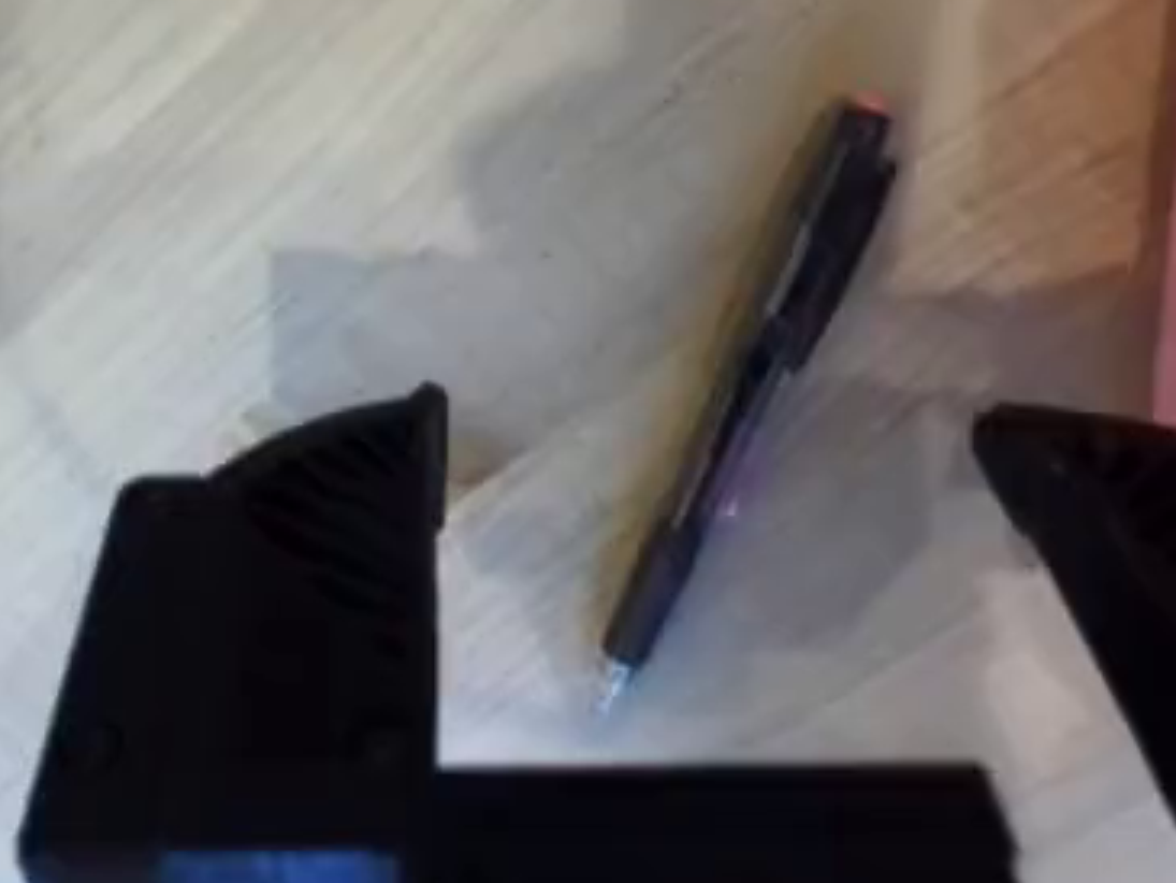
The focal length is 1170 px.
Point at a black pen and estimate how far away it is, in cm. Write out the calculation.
Position in the image: (752, 401)
Opposite edges: (634, 675), (874, 108)
Size in the image = sqrt((874 - 634)^2 + (675 - 108)^2) = 616 px
Real size ≈ 12.8 cm
Depth = focal length * real size / size in the image = 1170 * 12.8 / 616 = 24.3 cm
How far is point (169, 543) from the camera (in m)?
0.14
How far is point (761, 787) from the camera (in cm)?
9.5
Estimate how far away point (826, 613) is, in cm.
26.3
